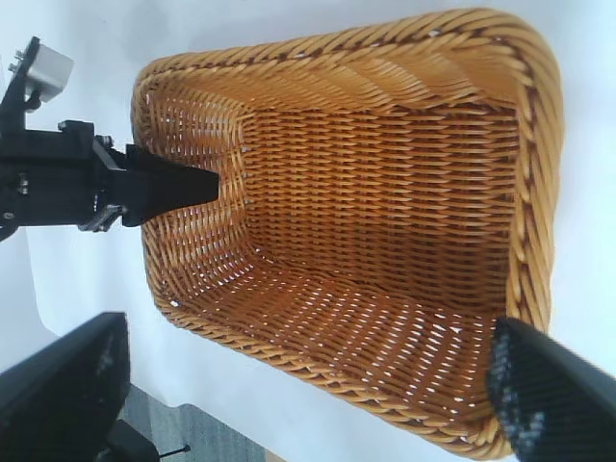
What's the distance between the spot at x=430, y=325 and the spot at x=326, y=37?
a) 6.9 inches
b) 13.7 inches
a) 6.9 inches
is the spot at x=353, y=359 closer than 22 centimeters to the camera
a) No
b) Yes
a) No
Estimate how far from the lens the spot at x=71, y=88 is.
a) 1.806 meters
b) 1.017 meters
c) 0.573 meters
c) 0.573 meters
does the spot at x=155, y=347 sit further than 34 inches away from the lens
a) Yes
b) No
b) No
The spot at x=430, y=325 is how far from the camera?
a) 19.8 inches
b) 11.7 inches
b) 11.7 inches
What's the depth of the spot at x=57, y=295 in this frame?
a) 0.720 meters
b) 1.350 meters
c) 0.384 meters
a) 0.720 meters
